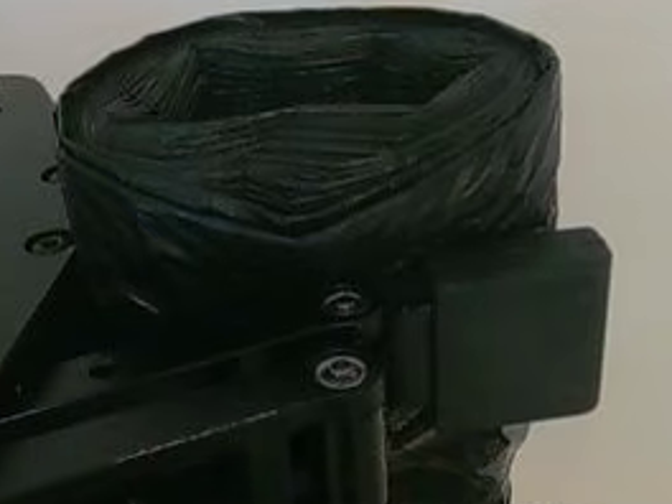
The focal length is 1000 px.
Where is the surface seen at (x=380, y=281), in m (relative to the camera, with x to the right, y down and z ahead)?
(0.004, 0.003, 0.101)

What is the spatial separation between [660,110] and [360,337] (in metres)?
0.164

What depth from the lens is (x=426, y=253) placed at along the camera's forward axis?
0.102 meters

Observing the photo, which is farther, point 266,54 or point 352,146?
point 266,54

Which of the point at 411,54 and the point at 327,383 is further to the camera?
the point at 411,54

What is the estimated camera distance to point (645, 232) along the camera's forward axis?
0.253 metres

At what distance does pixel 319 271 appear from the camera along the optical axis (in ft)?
0.319

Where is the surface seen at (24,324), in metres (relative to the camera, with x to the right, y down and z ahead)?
(-0.027, 0.006, 0.086)

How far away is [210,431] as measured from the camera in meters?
0.087

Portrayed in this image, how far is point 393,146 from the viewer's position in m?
0.098

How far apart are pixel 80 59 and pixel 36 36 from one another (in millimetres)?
15

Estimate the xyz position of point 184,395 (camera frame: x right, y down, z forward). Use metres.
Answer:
(-0.014, 0.013, 0.092)

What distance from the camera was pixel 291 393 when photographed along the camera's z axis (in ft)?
0.297

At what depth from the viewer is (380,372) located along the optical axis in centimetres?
9.3

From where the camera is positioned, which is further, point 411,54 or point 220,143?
point 411,54

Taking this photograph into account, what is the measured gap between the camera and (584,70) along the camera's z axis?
0.782ft

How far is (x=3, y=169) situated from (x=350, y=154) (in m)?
0.043

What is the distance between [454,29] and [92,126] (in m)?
0.044

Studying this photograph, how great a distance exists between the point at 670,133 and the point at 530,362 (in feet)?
0.489

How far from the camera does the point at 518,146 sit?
10.3cm

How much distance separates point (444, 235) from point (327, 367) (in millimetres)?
20
